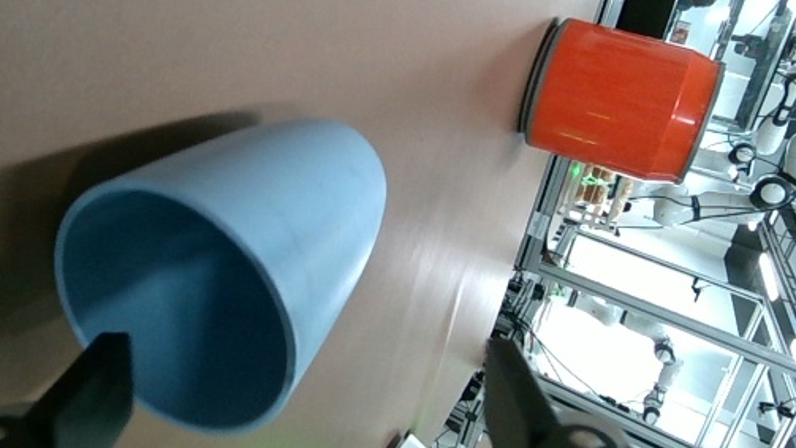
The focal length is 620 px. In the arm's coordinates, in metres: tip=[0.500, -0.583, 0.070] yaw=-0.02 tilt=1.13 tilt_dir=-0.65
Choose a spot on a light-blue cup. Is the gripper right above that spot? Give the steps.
Light-blue cup: at (208, 276)
Where the gripper would land: (133, 280)
Error right in the image ~ 0.020 m
Error up in the image ~ -0.013 m
Image right, in the arm's axes = (cos(yaw), sin(yaw)) = (cos(-0.02), sin(-0.02)) = (1.000, -0.020)
Image up, in the arm's axes = (-sin(yaw), cos(yaw)) = (0.020, 1.000)
Move = error right * image right + error up * image up = 0.020 * (1.000, -0.020) + (-0.013) * (0.020, 1.000) = (0.020, -0.013) m
New position = tip + move = (0.500, -0.583) + (0.020, -0.013) = (0.520, -0.596) m
Length of the move = sqrt(0.020**2 + (-0.013)**2) = 0.024 m
Lined up (within 0.02 m)? 0.024 >= 0.02, so no
